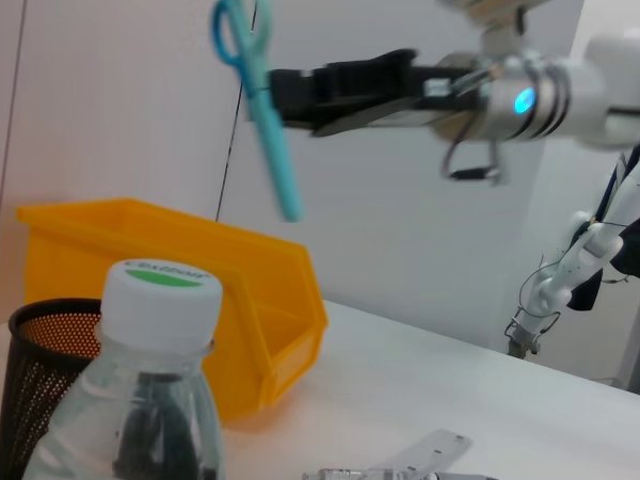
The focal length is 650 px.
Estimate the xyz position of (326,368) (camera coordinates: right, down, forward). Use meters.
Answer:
(0.007, 0.124, 0.627)

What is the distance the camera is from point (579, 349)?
234.8 centimetres

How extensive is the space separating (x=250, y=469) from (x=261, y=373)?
62mm

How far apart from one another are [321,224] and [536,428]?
399mm

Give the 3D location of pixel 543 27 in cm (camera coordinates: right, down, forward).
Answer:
(26.3, -25.1, 77.7)

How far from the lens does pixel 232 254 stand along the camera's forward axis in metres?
0.57

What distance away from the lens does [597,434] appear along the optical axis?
0.61m

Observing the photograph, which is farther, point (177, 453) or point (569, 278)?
point (569, 278)

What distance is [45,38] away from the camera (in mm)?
531

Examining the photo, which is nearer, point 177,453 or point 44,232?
point 177,453

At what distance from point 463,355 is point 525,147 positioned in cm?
26.6

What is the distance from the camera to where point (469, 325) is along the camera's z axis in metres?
0.85

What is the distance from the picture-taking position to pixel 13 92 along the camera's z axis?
515 millimetres

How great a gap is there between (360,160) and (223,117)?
191 mm

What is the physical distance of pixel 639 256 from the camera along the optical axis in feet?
6.18

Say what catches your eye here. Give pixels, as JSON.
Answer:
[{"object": "scissors", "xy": [255, 96]}]

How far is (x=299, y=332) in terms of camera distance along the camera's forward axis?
0.55m

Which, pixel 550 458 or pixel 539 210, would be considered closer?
pixel 550 458
